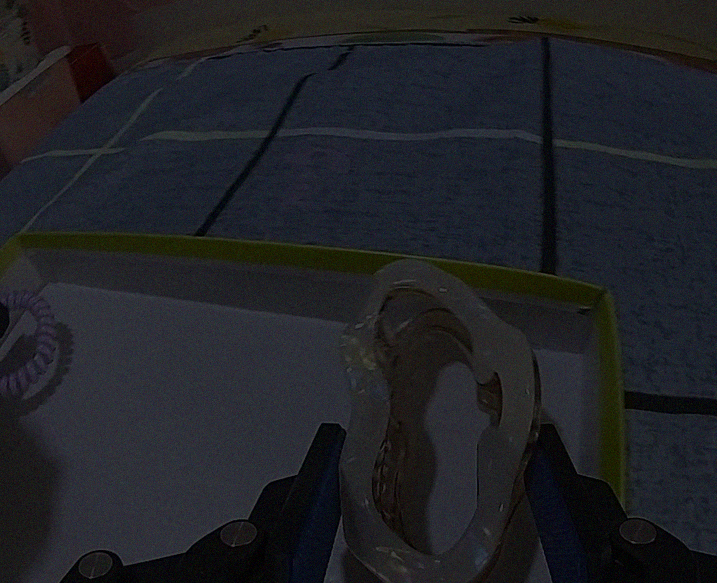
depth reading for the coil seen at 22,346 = 20.3 cm.
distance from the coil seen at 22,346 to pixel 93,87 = 152.6 cm.
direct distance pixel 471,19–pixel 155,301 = 119.2 cm.
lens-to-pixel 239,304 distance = 19.1 cm.
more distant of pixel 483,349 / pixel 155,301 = Pixel 155,301.
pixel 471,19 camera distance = 110.2 cm.
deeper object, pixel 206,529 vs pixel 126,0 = Pixel 126,0.
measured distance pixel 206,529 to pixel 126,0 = 179.8 cm.
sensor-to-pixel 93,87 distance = 135.9 cm.
